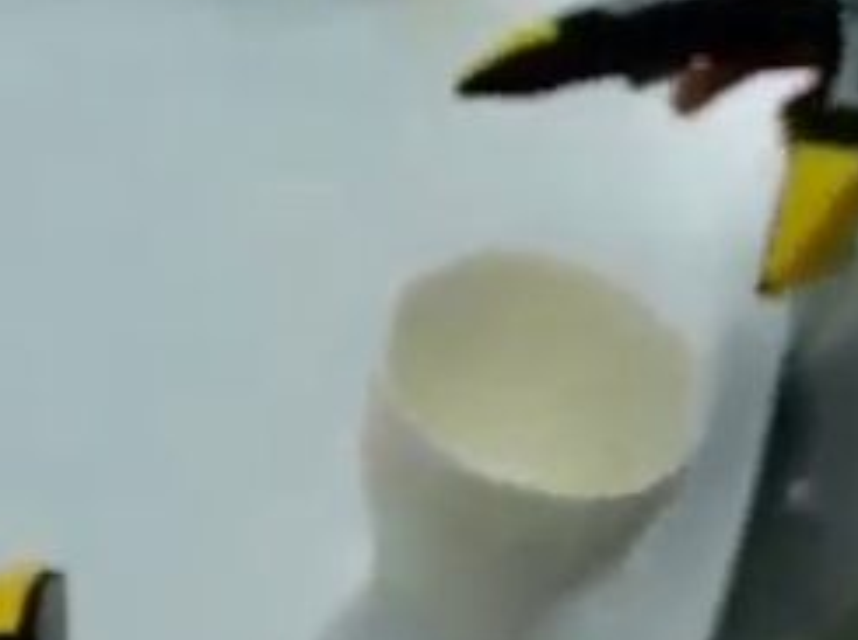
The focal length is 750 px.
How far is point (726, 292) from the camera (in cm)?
39.8
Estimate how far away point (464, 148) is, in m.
0.47
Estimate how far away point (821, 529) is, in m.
0.26
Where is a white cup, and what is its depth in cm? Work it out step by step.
Location: (534, 410)
Endpoints: (391, 338), (627, 546)
Apparent size = √((627 - 391)² + (546 - 338)²) = 315 px
Physical size ≈ 6.7 cm
Distance from the camera = focal length · physical size / apparent size = 750 · 6.7 / 315 = 16.0 cm
